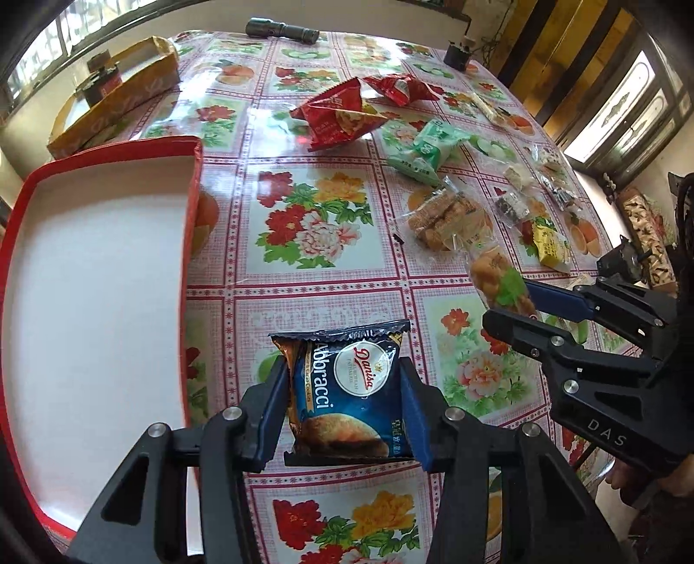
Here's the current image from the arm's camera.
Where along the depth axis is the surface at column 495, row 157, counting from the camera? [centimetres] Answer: roughly 27.2 centimetres
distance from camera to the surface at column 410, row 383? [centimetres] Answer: roughly 9.6 centimetres
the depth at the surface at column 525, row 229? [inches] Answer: roughly 9.2 inches
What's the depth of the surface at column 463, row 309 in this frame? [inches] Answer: roughly 7.5 inches
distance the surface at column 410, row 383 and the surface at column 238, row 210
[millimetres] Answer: roughly 170 millimetres
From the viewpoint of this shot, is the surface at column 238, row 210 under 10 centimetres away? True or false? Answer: false
